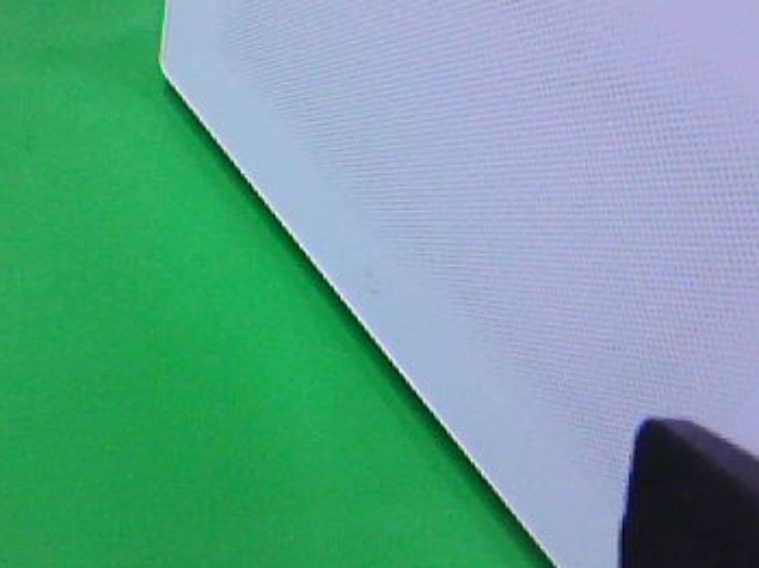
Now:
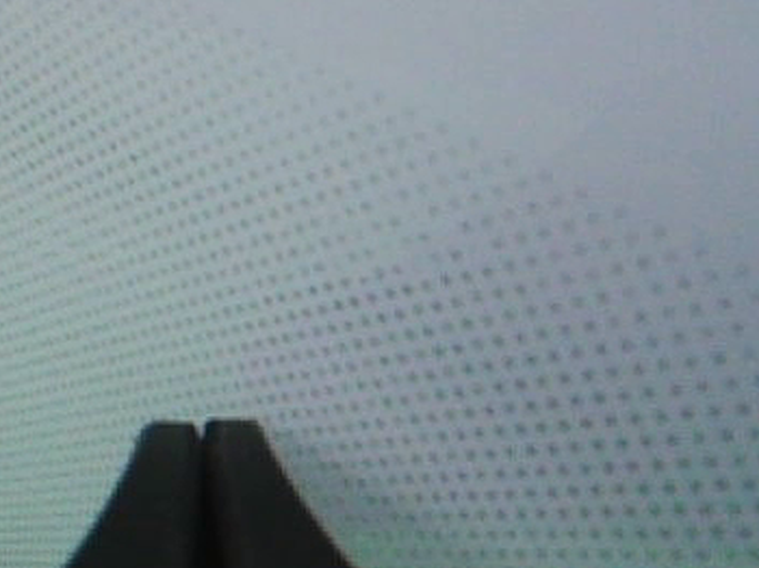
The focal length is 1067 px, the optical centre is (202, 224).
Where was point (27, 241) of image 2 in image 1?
out of view
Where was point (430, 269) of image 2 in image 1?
out of view
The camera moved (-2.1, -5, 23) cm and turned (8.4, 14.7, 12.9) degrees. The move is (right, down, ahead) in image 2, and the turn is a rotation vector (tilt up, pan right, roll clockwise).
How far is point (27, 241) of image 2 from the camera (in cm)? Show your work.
In image 1: out of view, so can't triangulate
Depth ≈ 15.1 cm
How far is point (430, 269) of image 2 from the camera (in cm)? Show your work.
In image 1: out of view, so can't triangulate
Depth ≈ 10.7 cm
